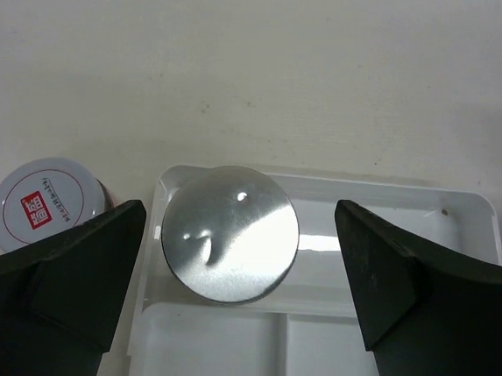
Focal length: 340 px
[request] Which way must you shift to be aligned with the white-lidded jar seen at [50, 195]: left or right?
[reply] left
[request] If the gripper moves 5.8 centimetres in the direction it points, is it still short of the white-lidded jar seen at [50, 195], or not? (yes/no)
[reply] no
